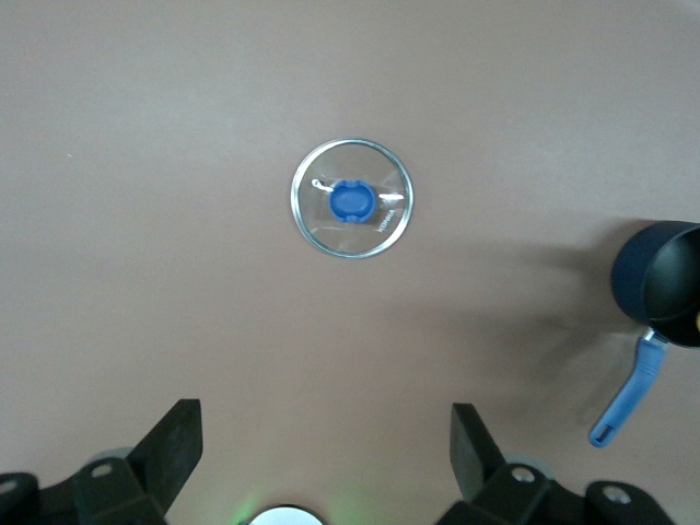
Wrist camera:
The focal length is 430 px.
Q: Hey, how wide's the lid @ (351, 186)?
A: about 0.176 meters
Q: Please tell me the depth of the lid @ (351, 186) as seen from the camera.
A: about 0.559 meters
